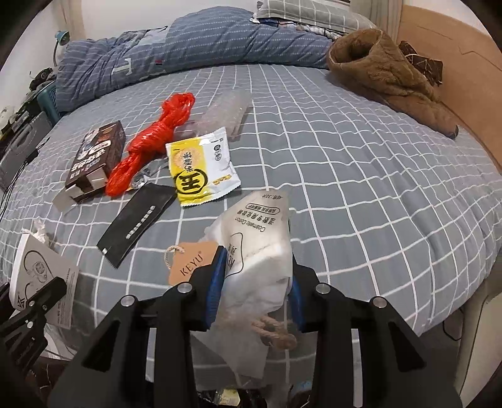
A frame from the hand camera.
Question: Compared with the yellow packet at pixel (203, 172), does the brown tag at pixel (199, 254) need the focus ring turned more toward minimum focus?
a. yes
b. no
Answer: a.

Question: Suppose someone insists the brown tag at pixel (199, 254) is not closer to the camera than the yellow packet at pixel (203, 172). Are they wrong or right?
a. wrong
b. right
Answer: a.

